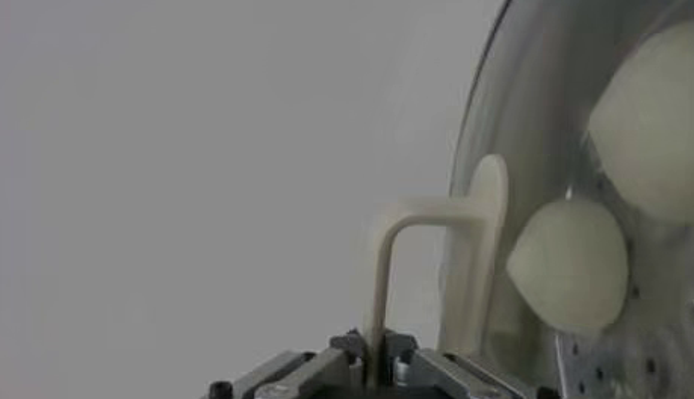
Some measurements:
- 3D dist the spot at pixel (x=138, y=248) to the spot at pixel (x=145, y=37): 19 cm
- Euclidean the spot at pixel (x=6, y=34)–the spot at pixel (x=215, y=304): 30 cm
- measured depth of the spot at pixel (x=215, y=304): 49 cm
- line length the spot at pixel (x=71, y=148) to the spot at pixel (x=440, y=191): 34 cm
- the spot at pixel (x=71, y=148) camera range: 44 cm
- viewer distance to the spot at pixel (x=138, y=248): 47 cm
